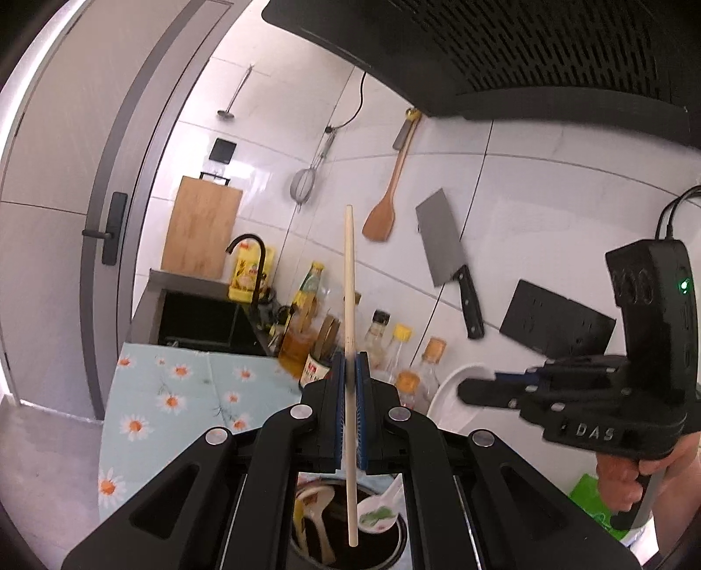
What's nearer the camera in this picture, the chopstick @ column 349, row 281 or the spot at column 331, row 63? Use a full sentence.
The chopstick @ column 349, row 281 and the spot at column 331, row 63 differ in depth, and the closer of them is the chopstick @ column 349, row 281.
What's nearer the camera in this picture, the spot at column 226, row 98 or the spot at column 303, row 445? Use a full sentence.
The spot at column 226, row 98 and the spot at column 303, row 445 differ in depth, and the closer of them is the spot at column 303, row 445.
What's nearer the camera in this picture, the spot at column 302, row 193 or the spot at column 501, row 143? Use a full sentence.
The spot at column 302, row 193 and the spot at column 501, row 143 differ in depth, and the closer of them is the spot at column 501, row 143.
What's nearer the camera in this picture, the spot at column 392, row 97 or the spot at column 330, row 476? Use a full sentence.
The spot at column 392, row 97 and the spot at column 330, row 476 differ in depth, and the closer of them is the spot at column 330, row 476.
